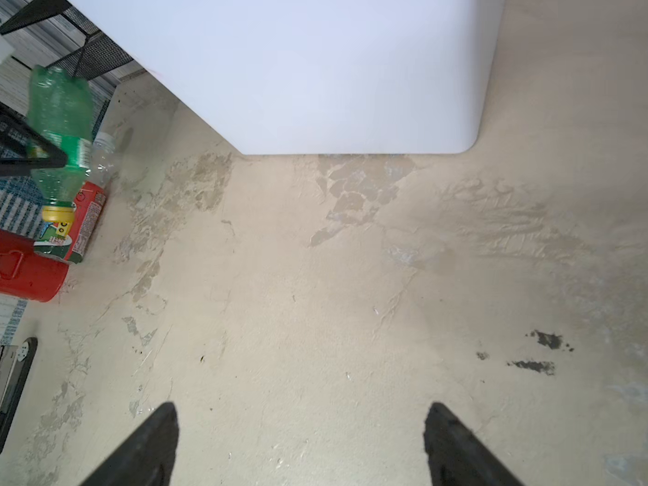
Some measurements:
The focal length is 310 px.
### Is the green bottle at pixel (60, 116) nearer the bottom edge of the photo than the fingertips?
No.

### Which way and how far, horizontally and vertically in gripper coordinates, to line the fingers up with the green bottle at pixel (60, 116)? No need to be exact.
The alignment correction needed for the green bottle at pixel (60, 116) in the gripper's frame is 0.29 metres left and 0.06 metres up.

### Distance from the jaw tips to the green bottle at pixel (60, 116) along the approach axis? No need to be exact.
The green bottle at pixel (60, 116) is 0.33 metres ahead.

